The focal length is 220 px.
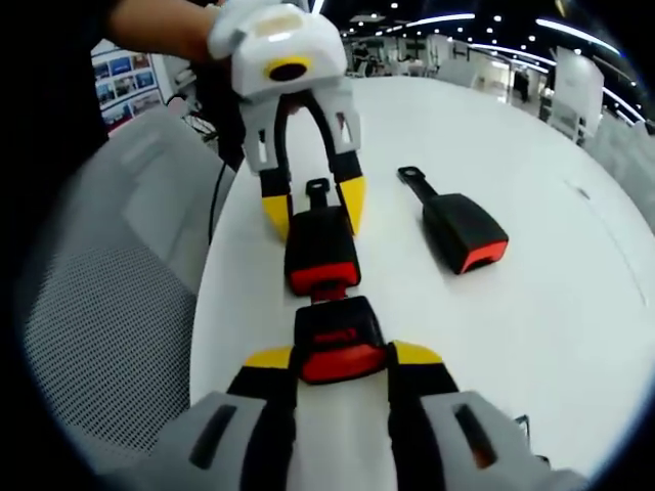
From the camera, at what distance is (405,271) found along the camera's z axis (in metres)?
0.158

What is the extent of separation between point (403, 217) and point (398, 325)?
10.6 centimetres

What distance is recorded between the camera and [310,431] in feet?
0.310

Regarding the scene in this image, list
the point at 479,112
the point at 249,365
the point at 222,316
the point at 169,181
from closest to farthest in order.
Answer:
the point at 249,365 → the point at 222,316 → the point at 169,181 → the point at 479,112

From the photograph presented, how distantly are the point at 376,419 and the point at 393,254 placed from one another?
12.3cm

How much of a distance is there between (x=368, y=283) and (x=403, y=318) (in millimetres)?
37

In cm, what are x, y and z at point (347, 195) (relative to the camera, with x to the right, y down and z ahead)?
(1.0, -4.4, 16.7)

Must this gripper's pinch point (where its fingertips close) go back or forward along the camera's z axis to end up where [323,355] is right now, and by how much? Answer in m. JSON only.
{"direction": "back", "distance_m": 0.025}

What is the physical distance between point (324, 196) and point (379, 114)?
1.187 ft

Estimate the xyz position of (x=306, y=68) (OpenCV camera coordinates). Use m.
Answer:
(-0.017, -0.107, 0.092)

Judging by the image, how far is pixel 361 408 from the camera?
10.1 centimetres

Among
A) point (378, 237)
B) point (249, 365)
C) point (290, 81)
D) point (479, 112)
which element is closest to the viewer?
point (249, 365)

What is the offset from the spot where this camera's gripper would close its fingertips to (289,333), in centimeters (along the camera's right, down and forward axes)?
(-3.6, -0.5, 1.4)

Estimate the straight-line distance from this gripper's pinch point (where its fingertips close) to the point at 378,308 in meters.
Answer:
0.038

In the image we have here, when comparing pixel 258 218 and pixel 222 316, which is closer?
pixel 222 316

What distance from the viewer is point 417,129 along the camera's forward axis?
34.9 centimetres

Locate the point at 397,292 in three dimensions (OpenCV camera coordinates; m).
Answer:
(0.044, 0.029, 0.148)

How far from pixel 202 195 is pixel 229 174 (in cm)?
8.1

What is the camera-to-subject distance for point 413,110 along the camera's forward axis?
44.7 centimetres

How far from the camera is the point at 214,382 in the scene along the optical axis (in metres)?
0.118

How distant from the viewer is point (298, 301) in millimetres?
156

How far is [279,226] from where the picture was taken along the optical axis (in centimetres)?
17.7

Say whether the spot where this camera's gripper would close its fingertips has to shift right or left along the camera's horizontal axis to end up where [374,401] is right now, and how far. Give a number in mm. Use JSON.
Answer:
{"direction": "right", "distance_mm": 19}

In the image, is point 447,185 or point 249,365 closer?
point 249,365

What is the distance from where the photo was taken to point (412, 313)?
0.136 m

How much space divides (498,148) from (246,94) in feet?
1.366

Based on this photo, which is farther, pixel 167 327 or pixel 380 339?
pixel 167 327
